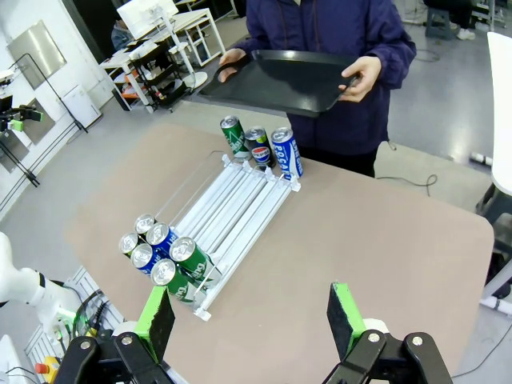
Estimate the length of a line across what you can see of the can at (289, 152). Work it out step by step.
True size ≈ 5.3 cm
Edges: (276, 156), (298, 150)
Size in the image = √((298 − 276)² + (156 − 150)²) = 23 px
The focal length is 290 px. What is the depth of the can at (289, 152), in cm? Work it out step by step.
Depth = focal length × true size / size in the image = 290 × 5.3 / 23 = 66.8 cm
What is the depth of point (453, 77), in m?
1.88
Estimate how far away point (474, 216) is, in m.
0.46
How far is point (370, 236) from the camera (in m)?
0.55
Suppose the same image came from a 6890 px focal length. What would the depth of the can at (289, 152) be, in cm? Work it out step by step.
Depth = focal length × true size / size in the image = 6890 × 5.3 / 23 = 1587.7 cm
